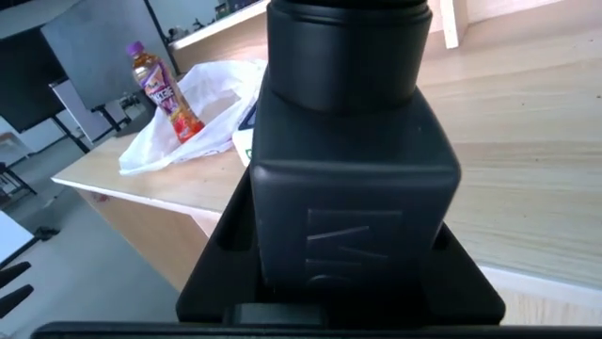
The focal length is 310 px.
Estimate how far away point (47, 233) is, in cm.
291.9
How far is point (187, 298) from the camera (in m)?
0.07
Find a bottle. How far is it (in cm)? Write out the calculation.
Location: (153, 75)
Endpoints: (151, 98), (175, 80)
Span in pixels = sqrt((175 - 151)^2 + (98 - 80)^2) = 30 px
Physical span: about 5.8 cm
Distance = focal length * physical span / span in pixels = 310 * 5.8 / 30 = 59.9 cm
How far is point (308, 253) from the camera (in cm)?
6.6
